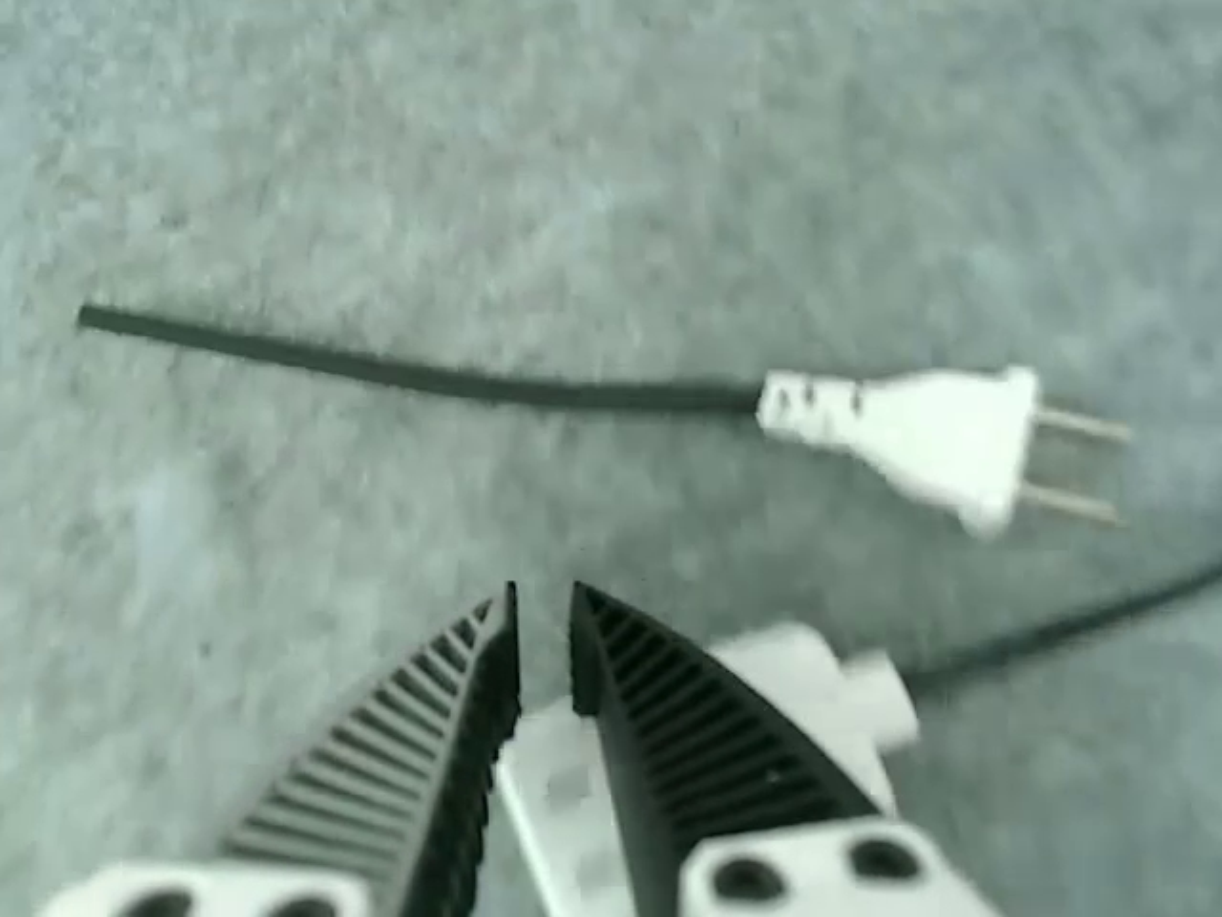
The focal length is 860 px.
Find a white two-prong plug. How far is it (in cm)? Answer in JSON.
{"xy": [948, 434], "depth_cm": 12.7}
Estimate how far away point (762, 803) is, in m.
0.085
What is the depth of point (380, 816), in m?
0.082
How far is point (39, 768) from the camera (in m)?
0.155
